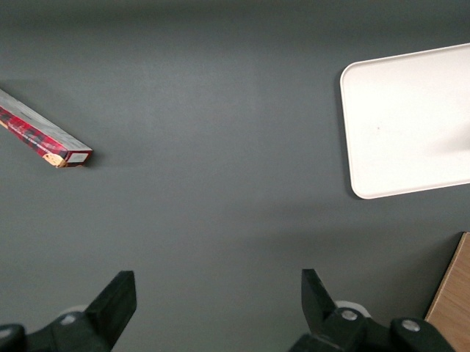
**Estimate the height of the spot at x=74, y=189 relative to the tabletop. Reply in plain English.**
It's 0.0 centimeters up.

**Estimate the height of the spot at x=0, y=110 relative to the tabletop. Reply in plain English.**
It's 7.9 centimeters up.

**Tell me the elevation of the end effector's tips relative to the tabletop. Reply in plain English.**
I'd estimate 40.9 centimeters.

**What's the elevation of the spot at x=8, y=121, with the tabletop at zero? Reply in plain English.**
Its height is 8.4 centimeters.

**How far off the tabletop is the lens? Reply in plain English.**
It's 56.3 centimeters up.

